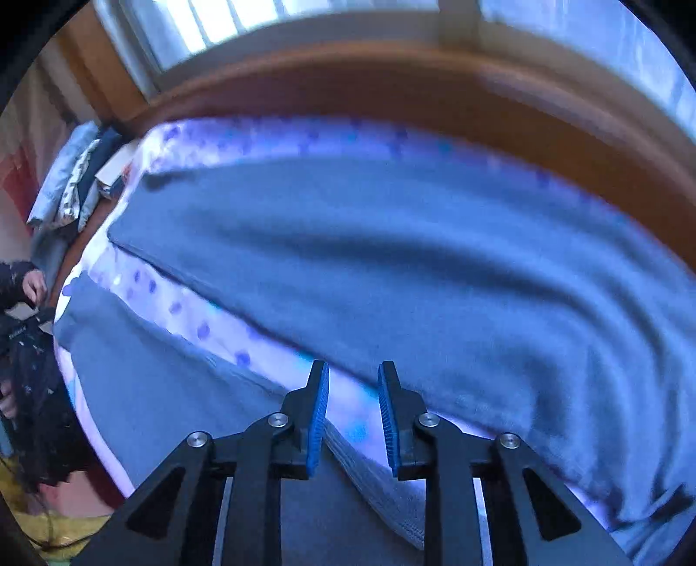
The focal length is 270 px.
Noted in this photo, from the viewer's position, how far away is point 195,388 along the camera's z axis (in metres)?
0.153

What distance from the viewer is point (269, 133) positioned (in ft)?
0.823

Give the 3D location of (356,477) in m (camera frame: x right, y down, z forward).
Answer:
(0.006, 0.096, 0.116)

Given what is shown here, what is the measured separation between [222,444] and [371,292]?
11.5cm

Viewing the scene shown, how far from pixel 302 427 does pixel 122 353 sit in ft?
0.680

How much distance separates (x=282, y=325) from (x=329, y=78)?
243mm

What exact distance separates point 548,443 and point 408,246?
5.95 inches

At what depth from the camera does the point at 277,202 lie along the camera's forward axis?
201 millimetres

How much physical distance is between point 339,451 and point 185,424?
0.107 m

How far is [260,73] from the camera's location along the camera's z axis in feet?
0.732

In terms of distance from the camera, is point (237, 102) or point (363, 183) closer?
point (363, 183)

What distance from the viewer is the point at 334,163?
0.209 m

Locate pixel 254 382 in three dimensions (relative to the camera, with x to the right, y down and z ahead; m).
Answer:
(-0.055, 0.054, 0.148)

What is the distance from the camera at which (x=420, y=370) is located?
0.448ft

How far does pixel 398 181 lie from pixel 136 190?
0.364 meters

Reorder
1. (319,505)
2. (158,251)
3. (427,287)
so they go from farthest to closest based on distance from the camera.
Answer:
1. (158,251)
2. (427,287)
3. (319,505)

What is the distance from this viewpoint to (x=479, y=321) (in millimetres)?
139

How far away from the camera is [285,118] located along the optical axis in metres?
0.261

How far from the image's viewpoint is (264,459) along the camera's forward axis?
0.062m

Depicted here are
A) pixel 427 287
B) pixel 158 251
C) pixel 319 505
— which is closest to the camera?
pixel 319 505

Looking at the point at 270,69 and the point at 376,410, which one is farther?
the point at 270,69

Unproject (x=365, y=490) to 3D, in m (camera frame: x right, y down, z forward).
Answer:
(0.010, 0.102, 0.111)

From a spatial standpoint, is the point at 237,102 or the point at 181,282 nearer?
the point at 181,282
